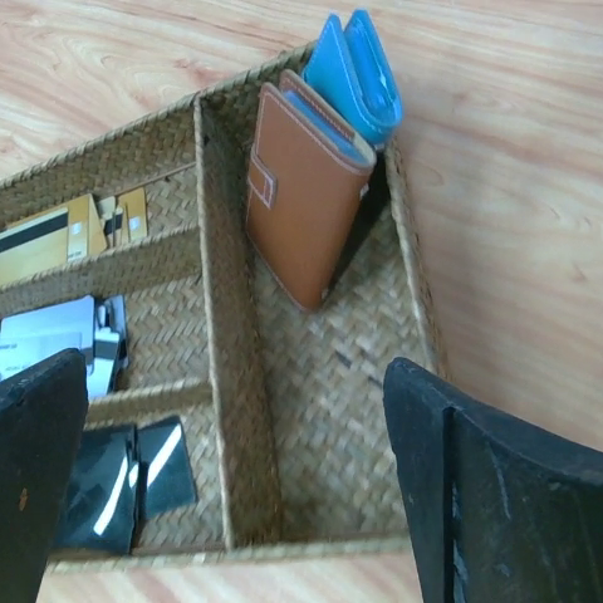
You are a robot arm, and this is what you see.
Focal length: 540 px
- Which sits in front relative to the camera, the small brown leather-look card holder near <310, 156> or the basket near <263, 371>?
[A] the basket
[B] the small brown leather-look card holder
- [B] the small brown leather-look card holder
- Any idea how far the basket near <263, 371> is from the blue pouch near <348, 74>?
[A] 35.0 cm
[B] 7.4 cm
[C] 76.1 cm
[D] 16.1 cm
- [D] 16.1 cm
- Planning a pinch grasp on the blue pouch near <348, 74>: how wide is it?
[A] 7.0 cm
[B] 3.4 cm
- [B] 3.4 cm
